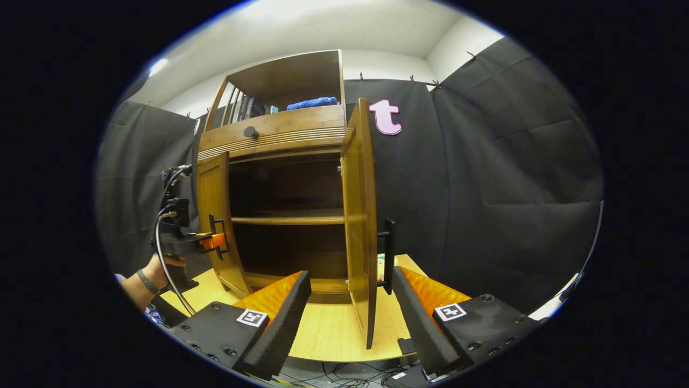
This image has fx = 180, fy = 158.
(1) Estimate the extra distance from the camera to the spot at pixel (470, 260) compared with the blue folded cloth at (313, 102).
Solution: 24 centimeters
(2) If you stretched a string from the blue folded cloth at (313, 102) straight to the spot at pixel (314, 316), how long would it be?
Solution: 78 centimeters
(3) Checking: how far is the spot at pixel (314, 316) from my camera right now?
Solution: 42 centimeters
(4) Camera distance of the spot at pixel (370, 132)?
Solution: 16 centimeters
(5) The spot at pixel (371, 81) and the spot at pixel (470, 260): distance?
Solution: 148 centimeters
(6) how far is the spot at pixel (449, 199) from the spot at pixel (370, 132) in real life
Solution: 99 centimeters
